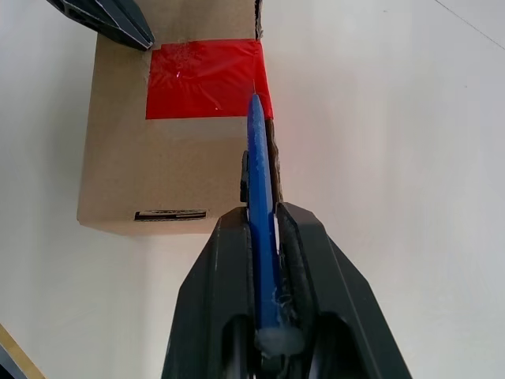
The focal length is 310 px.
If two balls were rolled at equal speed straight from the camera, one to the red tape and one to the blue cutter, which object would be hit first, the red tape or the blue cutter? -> the blue cutter
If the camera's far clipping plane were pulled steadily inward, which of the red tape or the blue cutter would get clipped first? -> the red tape
